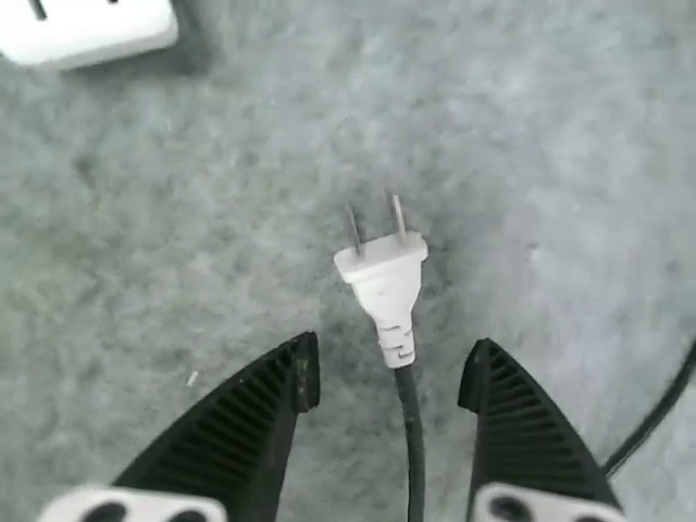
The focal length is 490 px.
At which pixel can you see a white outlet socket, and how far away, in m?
(88, 26), 0.087 m

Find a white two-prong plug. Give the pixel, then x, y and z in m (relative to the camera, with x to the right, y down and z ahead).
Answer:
[381, 273], at (0.006, 0.003, 0.134)

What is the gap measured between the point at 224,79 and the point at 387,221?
2.17 inches

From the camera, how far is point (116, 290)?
123 mm

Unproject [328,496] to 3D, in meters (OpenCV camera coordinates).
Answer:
(-0.010, 0.081, 0.169)

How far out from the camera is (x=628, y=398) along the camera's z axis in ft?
0.64

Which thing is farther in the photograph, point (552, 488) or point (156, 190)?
point (156, 190)

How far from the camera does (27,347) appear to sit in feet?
0.40

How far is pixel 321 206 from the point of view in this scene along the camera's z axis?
130mm

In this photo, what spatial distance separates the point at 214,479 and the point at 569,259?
0.13m

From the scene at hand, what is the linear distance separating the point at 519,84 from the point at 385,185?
45 mm

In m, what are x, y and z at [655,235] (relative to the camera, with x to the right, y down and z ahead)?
(0.101, -0.009, 0.168)

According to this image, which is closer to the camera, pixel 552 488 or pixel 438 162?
pixel 552 488

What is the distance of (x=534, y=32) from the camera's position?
13.0 centimetres

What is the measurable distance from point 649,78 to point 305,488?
0.17 metres

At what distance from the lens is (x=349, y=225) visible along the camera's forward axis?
135 mm

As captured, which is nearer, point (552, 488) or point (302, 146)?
point (552, 488)

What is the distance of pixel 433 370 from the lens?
16.1 centimetres

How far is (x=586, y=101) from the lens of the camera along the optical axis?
0.14 m
